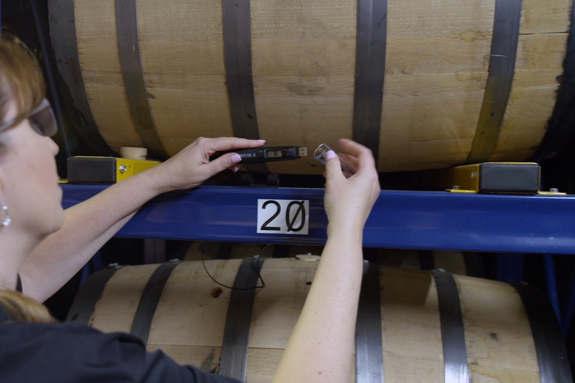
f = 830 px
The white label card @ [283, 217] appears at a camera distance of 1.39 metres.
Based on the photo, the length of the white label card @ [283, 217] is estimated at 0.08 metres.
In the depth comparison of the dark sunglasses @ [35, 120] and the lower barrel @ [398, 345], the closer one is the dark sunglasses.
